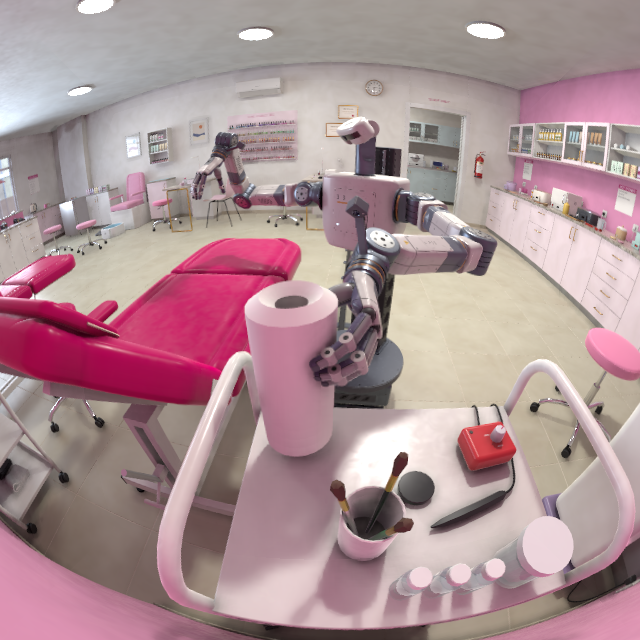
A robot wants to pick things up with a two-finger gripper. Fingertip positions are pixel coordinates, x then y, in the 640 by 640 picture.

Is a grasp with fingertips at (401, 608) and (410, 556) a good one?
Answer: No

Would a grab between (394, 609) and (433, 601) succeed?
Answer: No

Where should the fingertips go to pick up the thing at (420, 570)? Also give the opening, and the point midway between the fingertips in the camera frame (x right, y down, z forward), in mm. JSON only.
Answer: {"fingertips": [[393, 588], [432, 584]], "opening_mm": 42, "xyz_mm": [97, 277, 221]}

